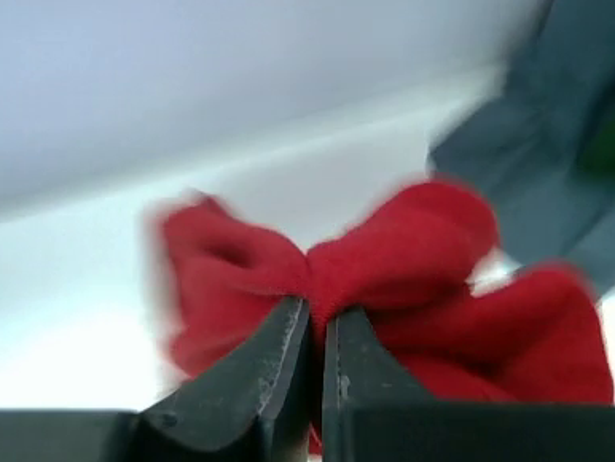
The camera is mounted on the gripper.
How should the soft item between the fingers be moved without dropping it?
Keep a firm pinch on the gathered fold and lift it slowly so it doesn't slip or snag.
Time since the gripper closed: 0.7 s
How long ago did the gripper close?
The gripper closed 0.7 s ago.
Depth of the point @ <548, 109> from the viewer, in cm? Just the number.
59.8
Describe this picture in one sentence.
A dark two-fingered gripper pinches a bunched red cloth above a blurry white surface, with something dark blue-grey at the upper right.
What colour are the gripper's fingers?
Dark grey or black
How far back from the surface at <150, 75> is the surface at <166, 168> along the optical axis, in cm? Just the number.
8.4
